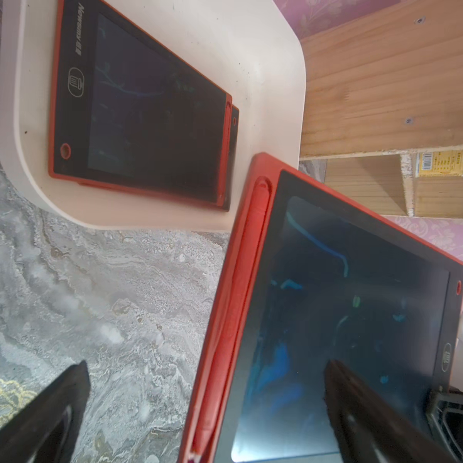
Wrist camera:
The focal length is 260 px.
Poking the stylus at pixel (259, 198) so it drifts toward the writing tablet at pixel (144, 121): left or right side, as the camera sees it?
right

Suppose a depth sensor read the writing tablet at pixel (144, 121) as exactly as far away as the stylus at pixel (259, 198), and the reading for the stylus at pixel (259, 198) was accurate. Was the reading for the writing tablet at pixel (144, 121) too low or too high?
too low

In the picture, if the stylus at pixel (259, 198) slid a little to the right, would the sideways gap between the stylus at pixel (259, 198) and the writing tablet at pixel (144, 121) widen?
yes

